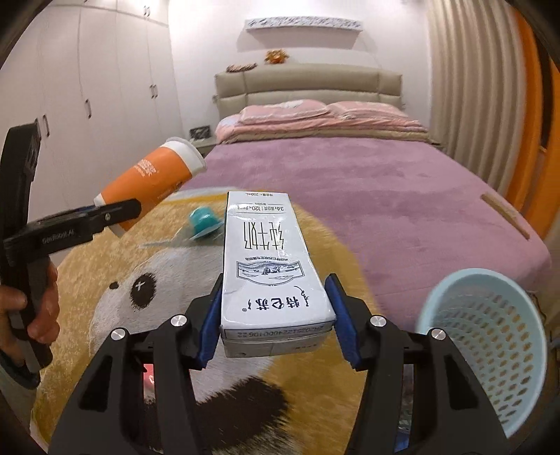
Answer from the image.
I'd like the distance from the camera to pixel <397, 184>. Give it in mm. Return JSON.
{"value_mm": 784}
I'd like the distance from the camera to pixel <106, 221>. Give it in mm. Return JSON.
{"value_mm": 127}
I'd like the distance from the camera to pixel <460, 207>. Give it in mm. Return JSON.
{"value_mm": 623}
I'd like the distance from the camera to pixel <380, 100>. Give it in mm. Return JSON.
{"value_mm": 1692}
I'd like the distance from the camera to pixel <258, 289>. Give it in mm. Return JSON.
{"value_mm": 105}
